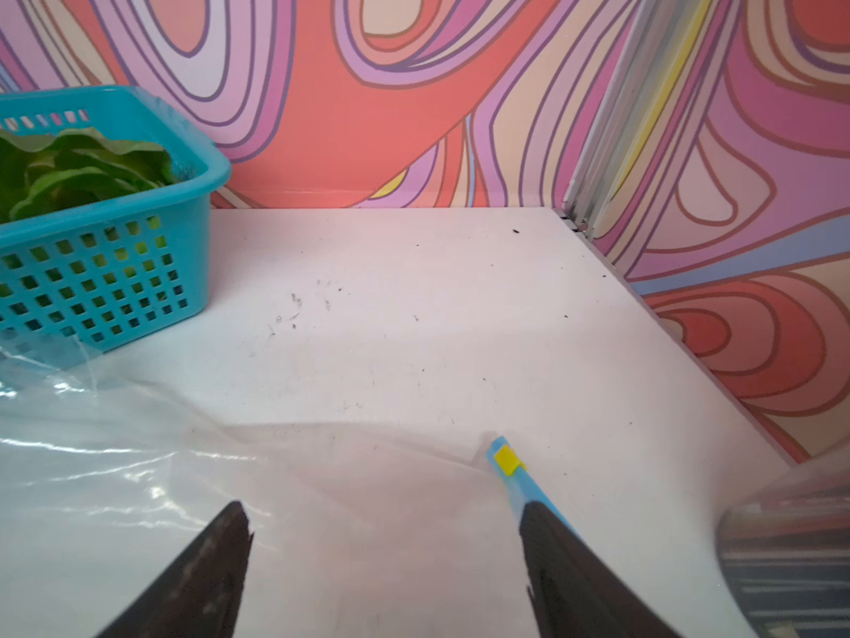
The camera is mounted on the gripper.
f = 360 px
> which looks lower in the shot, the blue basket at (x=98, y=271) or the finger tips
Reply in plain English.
In the shot, the finger tips appear lower than the blue basket at (x=98, y=271).
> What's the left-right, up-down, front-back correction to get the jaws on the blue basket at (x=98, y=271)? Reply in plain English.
The fingertips need to go 166 mm left, 18 mm up and 132 mm forward.
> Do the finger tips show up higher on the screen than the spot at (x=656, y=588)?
Yes.
